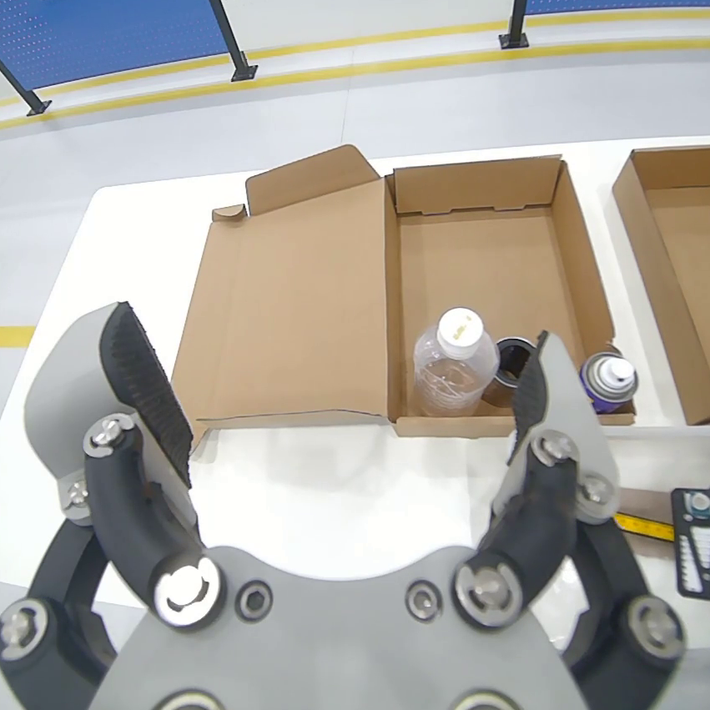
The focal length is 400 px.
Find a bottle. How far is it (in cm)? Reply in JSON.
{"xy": [457, 360], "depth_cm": 28.9}
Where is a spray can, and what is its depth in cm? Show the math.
Pixel: (609, 379)
Endpoints: (598, 353), (621, 405)
Apparent size = √((621 − 598)² + (405 − 353)²) = 57 px
Actual size ≈ 4.5 cm
Distance = focal length × actual size / apparent size = 400 × 4.5 / 57 = 31.6 cm
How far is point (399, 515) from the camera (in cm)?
39.1
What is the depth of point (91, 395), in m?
0.087
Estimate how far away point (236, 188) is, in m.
0.629
